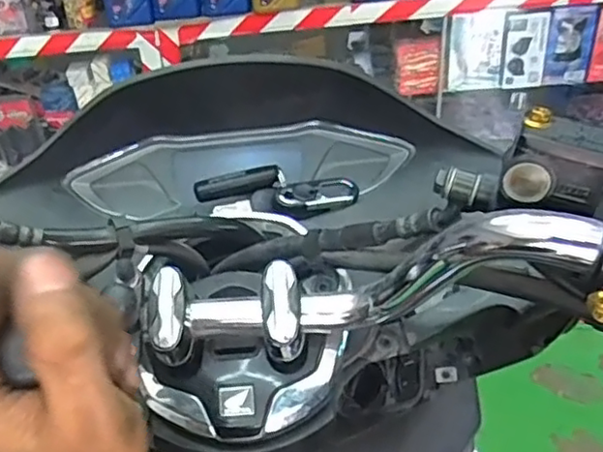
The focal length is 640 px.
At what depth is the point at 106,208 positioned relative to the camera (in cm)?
52.4

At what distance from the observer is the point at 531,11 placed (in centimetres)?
150.9

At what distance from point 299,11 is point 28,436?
1388 millimetres

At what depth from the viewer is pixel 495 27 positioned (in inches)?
60.59

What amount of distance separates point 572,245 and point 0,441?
8.83 inches

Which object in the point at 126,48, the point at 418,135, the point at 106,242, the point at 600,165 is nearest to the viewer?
the point at 600,165

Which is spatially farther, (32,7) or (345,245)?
(32,7)

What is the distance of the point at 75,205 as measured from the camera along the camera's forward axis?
0.50 meters

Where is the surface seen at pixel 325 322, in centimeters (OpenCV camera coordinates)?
(1.3, 5.4, 35.6)

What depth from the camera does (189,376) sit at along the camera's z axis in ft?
1.20

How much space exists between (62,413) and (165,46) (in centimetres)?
144.6

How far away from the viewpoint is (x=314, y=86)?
0.50 meters

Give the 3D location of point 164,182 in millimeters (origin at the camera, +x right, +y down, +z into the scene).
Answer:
(-117, -37, 532)

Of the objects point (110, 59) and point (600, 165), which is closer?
point (600, 165)

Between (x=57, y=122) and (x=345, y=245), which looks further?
(x=57, y=122)

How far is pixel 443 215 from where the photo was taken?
32.2cm

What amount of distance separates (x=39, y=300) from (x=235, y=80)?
327 mm

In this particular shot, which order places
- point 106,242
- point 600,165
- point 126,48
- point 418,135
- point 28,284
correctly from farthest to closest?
point 126,48 → point 418,135 → point 106,242 → point 600,165 → point 28,284

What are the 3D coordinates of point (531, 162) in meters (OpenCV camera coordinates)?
(0.096, -0.027, 0.279)

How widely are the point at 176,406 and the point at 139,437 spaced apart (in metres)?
0.15

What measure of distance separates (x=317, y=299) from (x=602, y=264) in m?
0.15

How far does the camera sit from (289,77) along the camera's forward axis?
1.616 ft

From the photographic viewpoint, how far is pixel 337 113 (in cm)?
52.4
